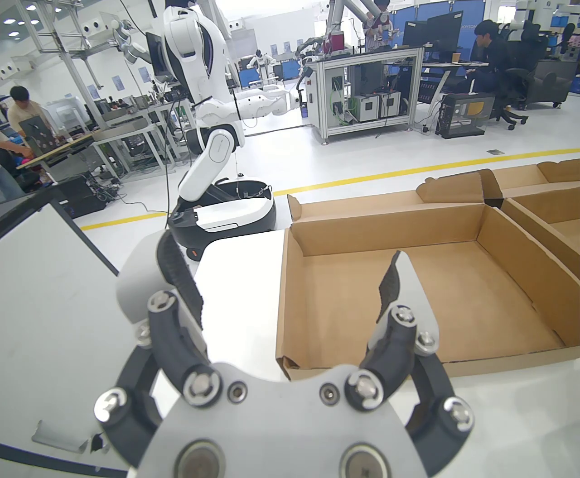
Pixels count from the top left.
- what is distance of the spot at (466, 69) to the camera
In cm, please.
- Depth: 240.8 centimetres.
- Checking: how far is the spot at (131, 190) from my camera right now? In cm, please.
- I'd say 283.8 centimetres.
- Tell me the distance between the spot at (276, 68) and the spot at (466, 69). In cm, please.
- It's about 358.9 centimetres.
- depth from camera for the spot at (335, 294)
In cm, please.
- Its depth is about 31.7 centimetres.
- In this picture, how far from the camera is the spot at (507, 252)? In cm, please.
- Roughly 28.5 centimetres.
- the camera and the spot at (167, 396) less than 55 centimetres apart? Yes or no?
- yes
